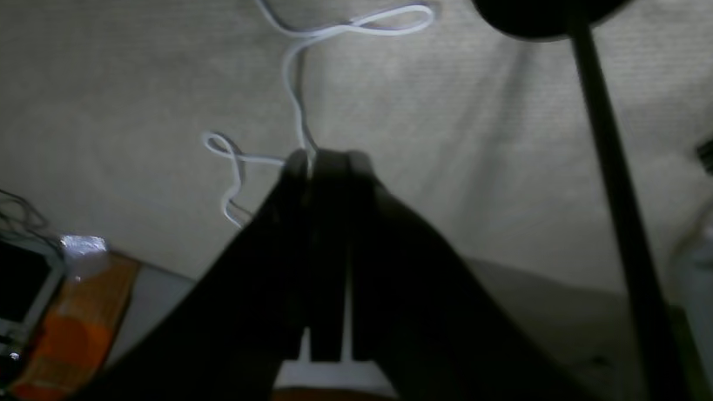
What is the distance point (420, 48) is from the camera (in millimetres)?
700

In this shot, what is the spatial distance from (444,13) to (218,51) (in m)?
0.340

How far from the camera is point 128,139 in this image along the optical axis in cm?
90.9

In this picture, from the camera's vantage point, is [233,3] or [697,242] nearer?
[233,3]

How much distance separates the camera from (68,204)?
1.101 metres

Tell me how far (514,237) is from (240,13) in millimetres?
690

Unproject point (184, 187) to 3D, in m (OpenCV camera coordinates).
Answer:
(-0.369, -0.027, 1.005)

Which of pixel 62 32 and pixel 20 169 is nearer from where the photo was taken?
pixel 62 32

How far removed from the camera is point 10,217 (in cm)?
117.1

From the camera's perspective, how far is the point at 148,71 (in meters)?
0.785

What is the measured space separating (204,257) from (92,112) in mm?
478

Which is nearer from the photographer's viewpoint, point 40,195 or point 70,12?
point 70,12

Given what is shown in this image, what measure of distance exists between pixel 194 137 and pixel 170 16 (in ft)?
0.782

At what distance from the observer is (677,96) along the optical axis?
711 mm

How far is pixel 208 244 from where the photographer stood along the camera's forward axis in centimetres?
117.2

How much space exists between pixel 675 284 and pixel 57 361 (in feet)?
4.716

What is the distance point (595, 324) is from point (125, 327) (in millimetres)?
1236

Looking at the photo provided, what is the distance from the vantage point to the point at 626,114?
0.745 meters

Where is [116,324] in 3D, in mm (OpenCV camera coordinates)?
(-635, 327, 1213)

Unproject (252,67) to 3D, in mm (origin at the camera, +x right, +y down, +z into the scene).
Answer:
(-164, -208, 757)

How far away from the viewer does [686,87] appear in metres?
0.700
